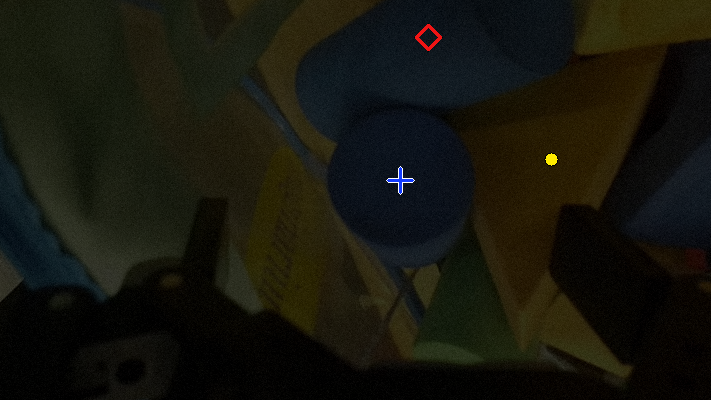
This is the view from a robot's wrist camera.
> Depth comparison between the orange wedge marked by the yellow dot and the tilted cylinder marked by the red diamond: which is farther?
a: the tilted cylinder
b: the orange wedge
b: the orange wedge
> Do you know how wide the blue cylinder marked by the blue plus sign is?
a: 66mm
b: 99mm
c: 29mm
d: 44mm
d: 44mm
